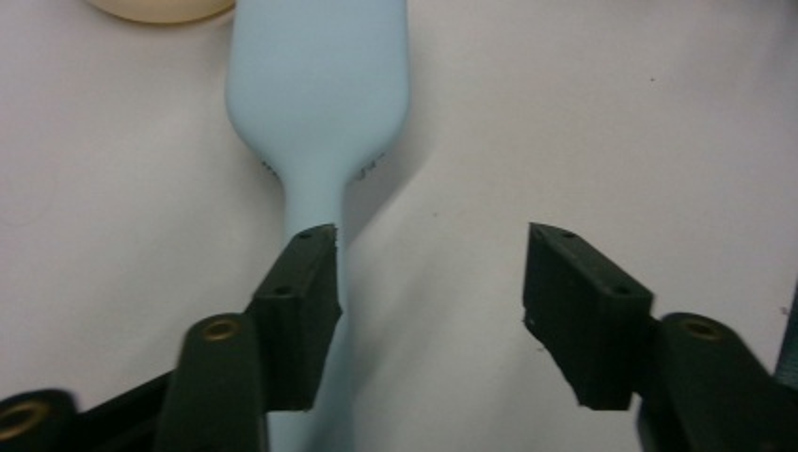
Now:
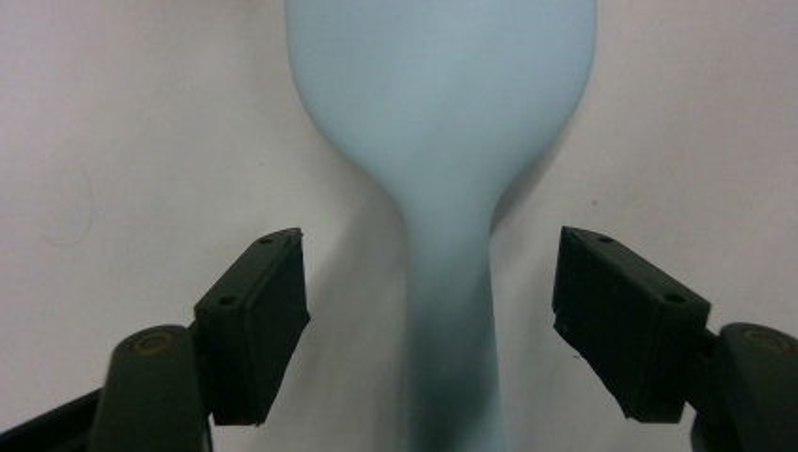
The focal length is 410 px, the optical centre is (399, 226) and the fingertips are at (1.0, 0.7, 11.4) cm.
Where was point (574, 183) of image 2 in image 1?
[417, 200]
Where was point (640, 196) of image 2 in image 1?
[468, 212]
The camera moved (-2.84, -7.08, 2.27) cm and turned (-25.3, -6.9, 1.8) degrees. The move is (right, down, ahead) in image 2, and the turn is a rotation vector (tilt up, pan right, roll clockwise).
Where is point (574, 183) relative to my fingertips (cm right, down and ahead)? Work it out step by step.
Match in image 1: (417, 200)
Lens distortion: small
Without the rotation = (417, 200) rotated by (25.3, 6.9, -1.8) degrees = (470, -4)
Parallax in y = -4 - 183 = -187 px
Pixels from centre = -4 - 226 = -230 px
Depth = (focal length * move down - pixels from centre * move ahead) / parallax = (410 * (-7.08) - (-230) * 2.27) / (-187) = (-2902.8 - (-522.1)) / (-187) = -2380.7 / (-187) = 12.7 cm
Right of the camera = (x - centre x) * depth / focal length = (574 - 399) * 12.7 / 410 = 5.4 cm
Down from the camera = (y - centre y) * depth / focal length = (183 - 226) * 12.7 / 410 = -1.3 cm
Offset = (right, down, depth) - fingertips = (5.4, -1.3, 12.7) - (1.0, 0.7, 11.4) = (4.4, -2.0, 1.3) cm
Would closing now pinch that exact spot? no
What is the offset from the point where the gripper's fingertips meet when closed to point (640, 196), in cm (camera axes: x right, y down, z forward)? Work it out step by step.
Match in image 1: (468, 212)
Lens distortion: small
Without the rotation = (468, 212) rotated by (25.3, 6.9, -1.8) degrees = (530, 7)
Parallax in y = 7 - 196 = -189 px
Pixels from centre = 7 - 226 = -219 px
Depth = (focal length * move down - pixels from centre * move ahead) / parallax = (410 * (-7.08) - (-219) * 2.27) / (-189) = (-2902.8 - (-497.13)) / (-189) = -2405.67 / (-189) = 12.7 cm
Right of the camera = (x - centre x) * depth / focal length = (640 - 399) * 12.7 / 410 = 7.5 cm
Down from the camera = (y - centre y) * depth / focal length = (196 - 226) * 12.7 / 410 = -0.9 cm
Offset = (right, down, depth) - fingertips = (7.5, -0.9, 12.7) - (1.0, 0.7, 11.4) = (6.5, -1.6, 1.3) cm
Would closing now pinch that exact spot? no
